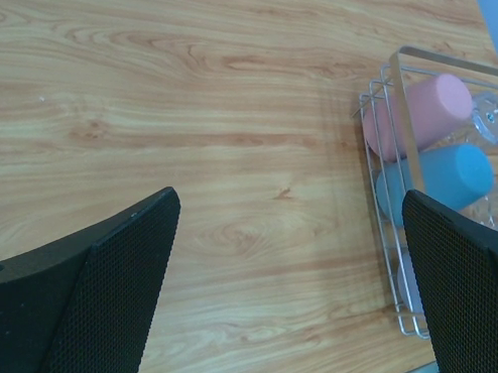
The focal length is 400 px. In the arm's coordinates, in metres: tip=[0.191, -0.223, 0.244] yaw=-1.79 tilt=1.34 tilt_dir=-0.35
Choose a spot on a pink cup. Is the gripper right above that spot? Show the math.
Pink cup: pixel (440, 101)
Spot straight below the gripper: (163, 278)
Gap right in the image ~ 0.217 m
Gap up in the image ~ 0.166 m
Image right, in the arm's axes = (cos(yaw), sin(yaw)) = (cos(-1.79), sin(-1.79)) = (-0.217, -0.976)
Image up, in the arm's axes = (-sin(yaw), cos(yaw)) = (0.976, -0.217)
Move = gap right * image right + gap up * image up = 0.217 * (-0.217, -0.976) + 0.166 * (0.976, -0.217) = (0.115, -0.248) m
Target = tip + move = (0.191, -0.223) + (0.115, -0.248) = (0.306, -0.471) m
Distance to move = sqrt(0.115**2 + (-0.248)**2) = 0.273 m
Lined up (within 0.02 m)? 0.273 >= 0.02, so no
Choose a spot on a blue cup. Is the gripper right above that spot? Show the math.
Blue cup: pixel (458, 171)
Spot straight below the gripper: (163, 278)
Gap right in the image ~ 0.231 m
Gap up in the image ~ 0.095 m
Image right, in the arm's axes = (cos(yaw), sin(yaw)) = (cos(-1.79), sin(-1.79)) = (-0.217, -0.976)
Image up, in the arm's axes = (-sin(yaw), cos(yaw)) = (0.976, -0.217)
Move = gap right * image right + gap up * image up = 0.231 * (-0.217, -0.976) + 0.095 * (0.976, -0.217) = (0.043, -0.246) m
Target = tip + move = (0.191, -0.223) + (0.043, -0.246) = (0.234, -0.469) m
Distance to move = sqrt(0.043**2 + (-0.246)**2) = 0.250 m
Lined up (within 0.02 m)? 0.250 >= 0.02, so no
